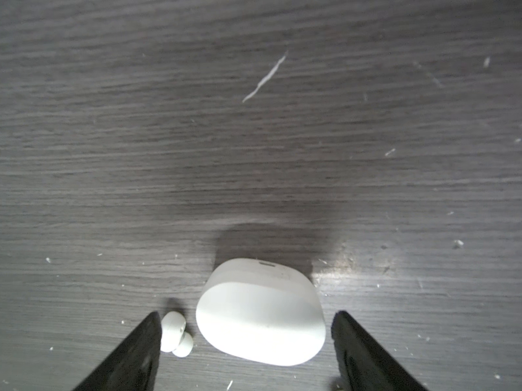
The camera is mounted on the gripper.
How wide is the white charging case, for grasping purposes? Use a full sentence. The breadth of the white charging case is about 5.7 cm.
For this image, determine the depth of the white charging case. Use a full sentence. The distance from the camera to the white charging case is 9.7 cm.
